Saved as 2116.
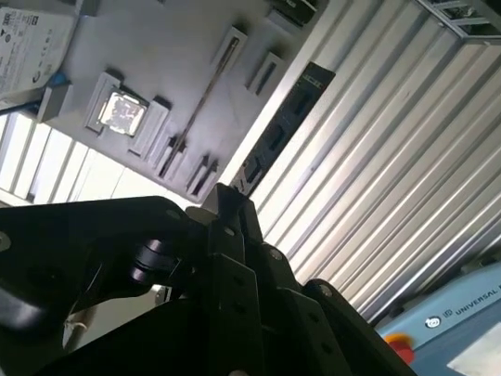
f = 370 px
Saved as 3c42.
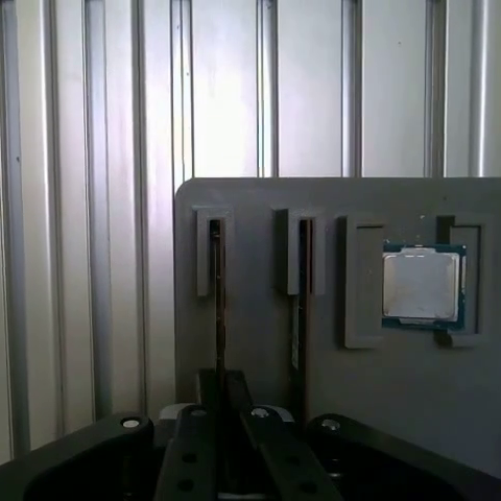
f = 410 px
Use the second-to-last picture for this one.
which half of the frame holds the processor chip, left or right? left
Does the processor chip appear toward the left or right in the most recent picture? right
